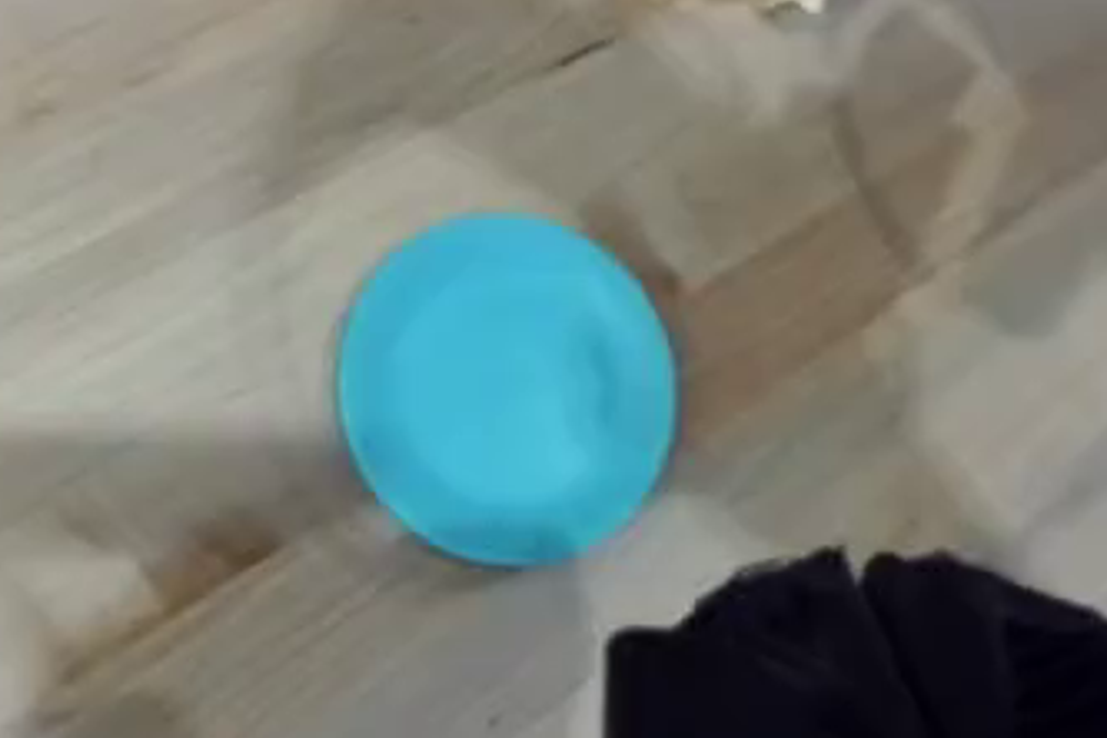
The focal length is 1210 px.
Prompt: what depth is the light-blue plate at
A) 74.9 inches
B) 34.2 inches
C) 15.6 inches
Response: C

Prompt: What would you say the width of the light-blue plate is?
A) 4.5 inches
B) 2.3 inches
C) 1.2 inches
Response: A

